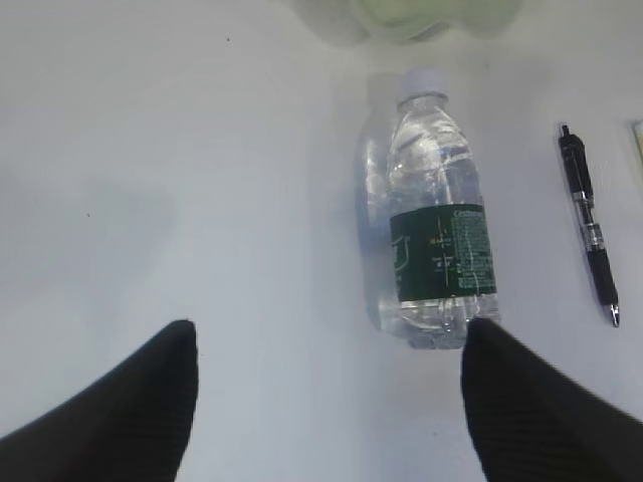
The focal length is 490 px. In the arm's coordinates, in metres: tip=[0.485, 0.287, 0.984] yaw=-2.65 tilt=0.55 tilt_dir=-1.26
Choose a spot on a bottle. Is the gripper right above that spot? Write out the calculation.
Bottle: pixel (445, 280)
Where the gripper would land: (291, 327)
Gap right in the image ≈ 0.085 m
Gap up in the image ≈ 0.028 m
Image right, in the arm's axes = (cos(yaw), sin(yaw)) = (cos(-2.65), sin(-2.65)) = (-0.882, -0.472)
Image up, in the arm's axes = (-sin(yaw), cos(yaw)) = (0.472, -0.882)
Move = gap right × image right + gap up × image up = 0.085 × (-0.882, -0.472) + 0.028 × (0.472, -0.882) = (-0.062, -0.065) m
Goal = tip + move = (0.485, 0.287) + (-0.062, -0.065) = (0.423, 0.222) m
Length of the move = √((-0.062)² + (-0.065)²) = 0.090 m
Lined up (within 0.02 m)? 0.090 ≥ 0.02, so no
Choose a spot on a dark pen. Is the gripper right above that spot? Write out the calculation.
Dark pen: pixel (573, 148)
Where the gripper would land: (291, 327)
Gap right in the image ≈ 0.200 m
Gap up in the image ≈ 0.129 m
Image right, in the arm's axes = (cos(yaw), sin(yaw)) = (cos(-2.65), sin(-2.65)) = (-0.882, -0.472)
Image up, in the arm's axes = (-sin(yaw), cos(yaw)) = (0.472, -0.882)
Move = gap right × image right + gap up × image up = 0.200 × (-0.882, -0.472) + 0.129 × (0.472, -0.882) = (-0.116, -0.208) m
Goal = tip + move = (0.485, 0.287) + (-0.116, -0.208) = (0.369, 0.079) m
Length of the move = √((-0.116)² + (-0.208)²) = 0.238 m
Lined up (within 0.02 m)? 0.238 ≥ 0.02, so no
